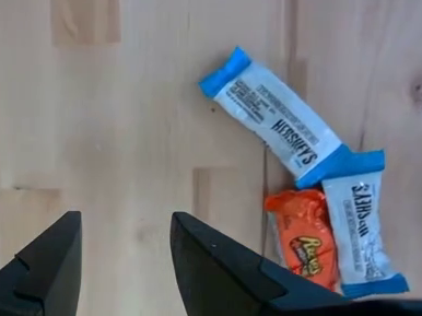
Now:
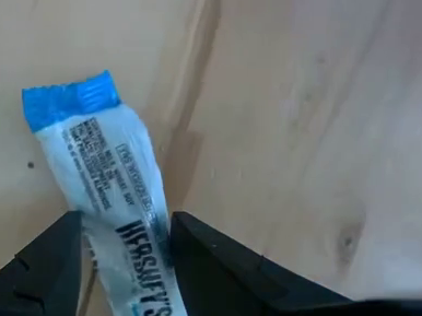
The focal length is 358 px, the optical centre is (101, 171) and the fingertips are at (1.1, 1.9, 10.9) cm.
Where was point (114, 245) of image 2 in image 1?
[273, 135]
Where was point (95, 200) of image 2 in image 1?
[255, 118]
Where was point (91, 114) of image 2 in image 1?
[237, 76]
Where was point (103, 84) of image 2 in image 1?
[238, 57]
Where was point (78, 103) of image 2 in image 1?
[228, 74]
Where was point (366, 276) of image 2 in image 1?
out of view
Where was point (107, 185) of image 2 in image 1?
[258, 108]
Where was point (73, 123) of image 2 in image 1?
[229, 85]
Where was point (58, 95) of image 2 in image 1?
[217, 76]
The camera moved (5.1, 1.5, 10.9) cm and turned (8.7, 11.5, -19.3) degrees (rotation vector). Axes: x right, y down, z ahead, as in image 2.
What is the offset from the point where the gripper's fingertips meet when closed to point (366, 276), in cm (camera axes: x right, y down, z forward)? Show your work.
In image 1: out of view, so can't triangulate
Estimated depth ≈ 12.5 cm
Right of the camera ≈ 9.4 cm
Down from the camera ≈ 3.7 cm
From the fingertips = (right, down, depth) - fingertips = (9.4, 3.7, 12.5) - (1.1, 1.9, 10.9) = (8.3, 1.8, 1.6) cm
If I closed now, would that point be between the fingertips? no
